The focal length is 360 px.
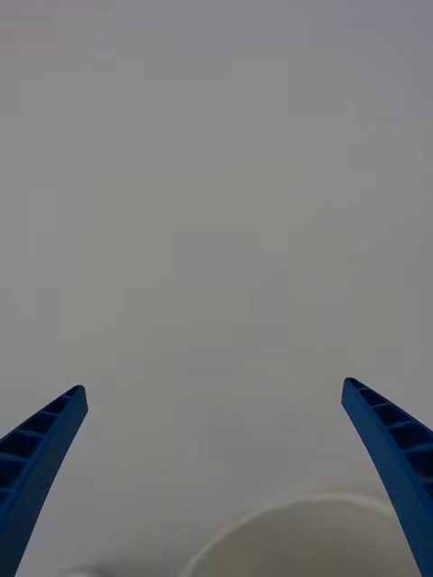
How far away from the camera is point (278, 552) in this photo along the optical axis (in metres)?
0.28

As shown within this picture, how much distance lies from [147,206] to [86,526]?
0.953ft

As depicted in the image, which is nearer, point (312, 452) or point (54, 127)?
point (312, 452)

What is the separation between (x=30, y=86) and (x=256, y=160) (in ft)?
0.79

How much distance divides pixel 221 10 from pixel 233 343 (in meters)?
0.32

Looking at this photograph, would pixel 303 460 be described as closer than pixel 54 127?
Yes

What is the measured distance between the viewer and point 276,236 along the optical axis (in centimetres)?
30.0

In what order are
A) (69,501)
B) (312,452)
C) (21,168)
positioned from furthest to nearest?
(21,168) > (69,501) > (312,452)

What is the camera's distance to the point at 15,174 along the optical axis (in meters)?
0.34

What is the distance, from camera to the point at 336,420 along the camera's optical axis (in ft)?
0.92

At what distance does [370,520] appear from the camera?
268 mm

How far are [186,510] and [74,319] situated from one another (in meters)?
0.19

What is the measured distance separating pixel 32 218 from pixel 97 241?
72mm

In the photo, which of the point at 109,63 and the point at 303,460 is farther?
the point at 109,63

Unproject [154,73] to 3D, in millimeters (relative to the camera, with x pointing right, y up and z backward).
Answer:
(-58, 208, -337)

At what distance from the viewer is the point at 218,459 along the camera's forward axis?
0.29 m

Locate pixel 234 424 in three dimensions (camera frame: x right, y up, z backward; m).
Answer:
(0.016, -0.110, -0.289)

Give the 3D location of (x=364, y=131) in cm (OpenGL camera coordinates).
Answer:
(13.2, 13.9, -30.9)

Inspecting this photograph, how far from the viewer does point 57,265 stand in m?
0.33

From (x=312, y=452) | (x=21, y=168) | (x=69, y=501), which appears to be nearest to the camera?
(x=312, y=452)

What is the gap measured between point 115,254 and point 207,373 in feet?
0.44

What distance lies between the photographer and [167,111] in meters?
0.33

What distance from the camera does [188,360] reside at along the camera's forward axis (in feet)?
0.98
